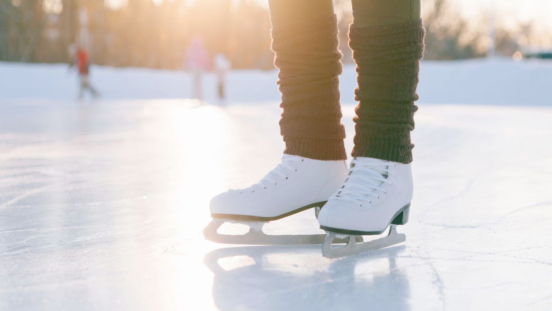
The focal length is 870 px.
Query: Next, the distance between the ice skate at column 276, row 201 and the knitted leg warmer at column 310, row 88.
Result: 0.20 m
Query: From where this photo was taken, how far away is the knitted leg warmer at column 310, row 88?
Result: 1.47 m
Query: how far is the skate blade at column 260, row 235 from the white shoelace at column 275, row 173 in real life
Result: 0.12 m
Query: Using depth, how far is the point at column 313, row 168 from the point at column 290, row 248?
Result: 0.15 m
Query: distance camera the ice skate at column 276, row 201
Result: 1.48 m
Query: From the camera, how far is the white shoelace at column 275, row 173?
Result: 1.51 m
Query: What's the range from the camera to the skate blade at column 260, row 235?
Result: 1.47 m
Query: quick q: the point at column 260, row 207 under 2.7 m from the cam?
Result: yes
